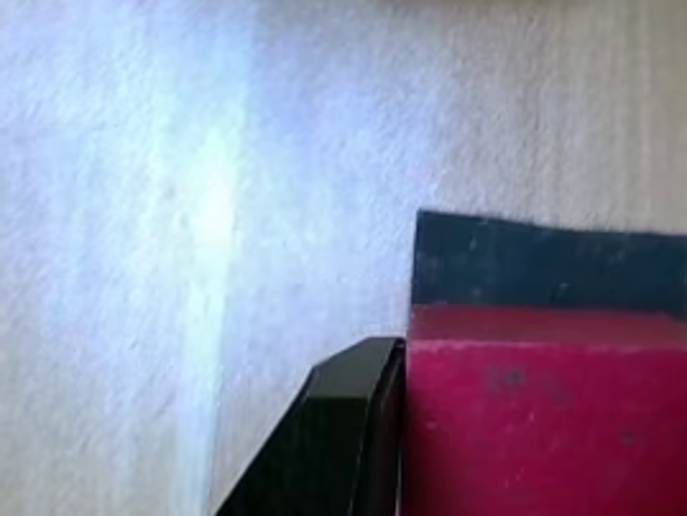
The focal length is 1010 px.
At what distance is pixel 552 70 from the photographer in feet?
0.61

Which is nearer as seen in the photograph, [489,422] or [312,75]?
[489,422]

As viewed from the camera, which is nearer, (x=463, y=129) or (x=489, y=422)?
(x=489, y=422)

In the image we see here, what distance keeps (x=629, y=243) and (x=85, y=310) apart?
3.94 inches

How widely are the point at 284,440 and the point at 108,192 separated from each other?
0.329 feet

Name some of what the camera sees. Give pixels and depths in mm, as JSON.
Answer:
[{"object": "red block", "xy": [563, 489], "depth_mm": 126}]

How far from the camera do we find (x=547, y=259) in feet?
0.60

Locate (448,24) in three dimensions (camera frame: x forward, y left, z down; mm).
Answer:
(188, -20, -43)

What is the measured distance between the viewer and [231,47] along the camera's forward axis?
0.19 meters

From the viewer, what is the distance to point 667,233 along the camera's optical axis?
0.18 m

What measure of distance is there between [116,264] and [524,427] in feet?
0.31

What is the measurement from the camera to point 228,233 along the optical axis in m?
0.19

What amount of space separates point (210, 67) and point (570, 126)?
67 millimetres

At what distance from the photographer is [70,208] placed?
0.19m

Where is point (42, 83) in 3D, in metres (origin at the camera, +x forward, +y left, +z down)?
(0.195, 0.054, -0.032)

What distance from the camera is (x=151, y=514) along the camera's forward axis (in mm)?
186

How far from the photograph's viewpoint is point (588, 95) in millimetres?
184
